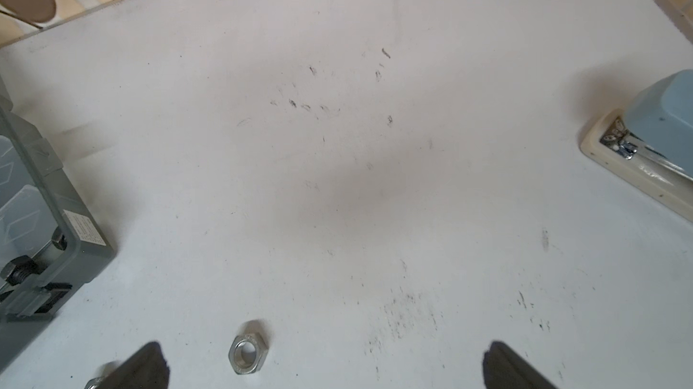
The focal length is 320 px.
**In the horizontal range covered by the blue stapler and the silver nut seen at x=248, y=351, is the silver nut seen at x=248, y=351 at the right or left end?**
Left

**Which way, left or right in the camera's view, would the silver nut seen at x=248, y=351 move if kicked on the side turned away from the blue stapler?**
Right

